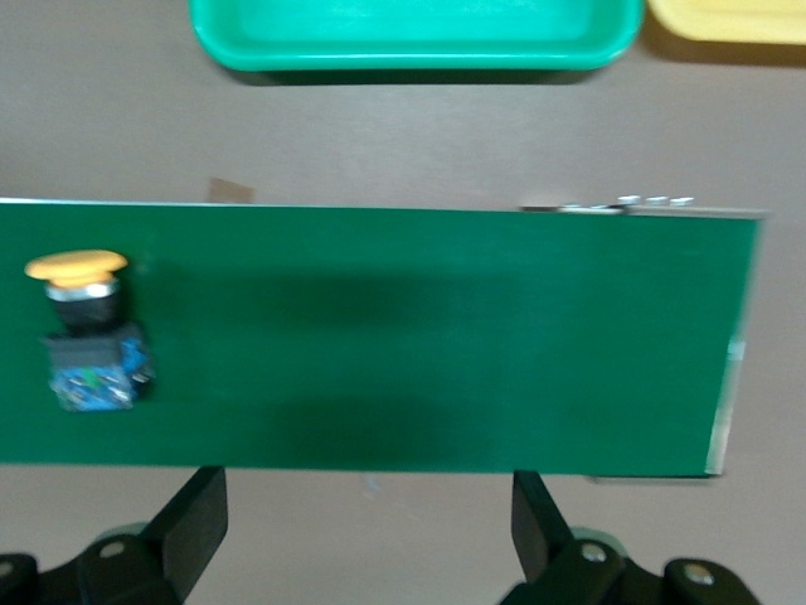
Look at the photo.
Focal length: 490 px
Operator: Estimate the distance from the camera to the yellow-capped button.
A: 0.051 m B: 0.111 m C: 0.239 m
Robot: C
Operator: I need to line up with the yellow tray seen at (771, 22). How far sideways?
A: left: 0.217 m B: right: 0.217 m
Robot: B
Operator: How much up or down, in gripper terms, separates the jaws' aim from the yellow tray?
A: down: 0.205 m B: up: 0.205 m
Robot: B
